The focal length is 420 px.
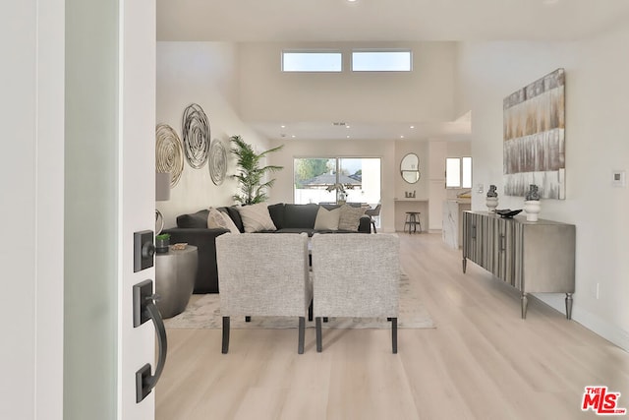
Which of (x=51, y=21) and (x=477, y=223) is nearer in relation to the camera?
(x=51, y=21)

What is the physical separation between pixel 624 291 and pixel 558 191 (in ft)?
3.66

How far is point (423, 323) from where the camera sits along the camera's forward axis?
3.60 metres

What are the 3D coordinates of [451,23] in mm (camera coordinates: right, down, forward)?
(1069, -1456, 3303)

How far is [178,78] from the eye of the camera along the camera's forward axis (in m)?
5.34

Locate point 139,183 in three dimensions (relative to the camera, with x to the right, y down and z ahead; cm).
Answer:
(-35, -5, 85)

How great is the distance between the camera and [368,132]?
9797 millimetres

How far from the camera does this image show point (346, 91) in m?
8.21

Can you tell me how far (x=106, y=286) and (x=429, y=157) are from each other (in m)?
10.8

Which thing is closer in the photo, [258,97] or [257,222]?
[257,222]

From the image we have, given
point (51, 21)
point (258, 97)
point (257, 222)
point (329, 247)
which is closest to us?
point (51, 21)

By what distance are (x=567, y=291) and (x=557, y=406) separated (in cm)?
177

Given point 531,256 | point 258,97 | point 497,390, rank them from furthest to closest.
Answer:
point 258,97, point 531,256, point 497,390

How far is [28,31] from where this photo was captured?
57cm

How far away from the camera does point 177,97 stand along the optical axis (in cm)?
530

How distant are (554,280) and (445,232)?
5089 millimetres

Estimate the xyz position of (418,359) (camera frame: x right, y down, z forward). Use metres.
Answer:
(0.70, 1.01, 2.86)

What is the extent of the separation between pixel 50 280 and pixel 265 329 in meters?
3.06

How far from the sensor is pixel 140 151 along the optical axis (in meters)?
0.85

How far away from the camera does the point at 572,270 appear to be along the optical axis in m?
3.71

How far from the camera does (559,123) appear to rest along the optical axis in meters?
3.87

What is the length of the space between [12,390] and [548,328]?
152 inches

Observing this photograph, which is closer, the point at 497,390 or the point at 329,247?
the point at 497,390
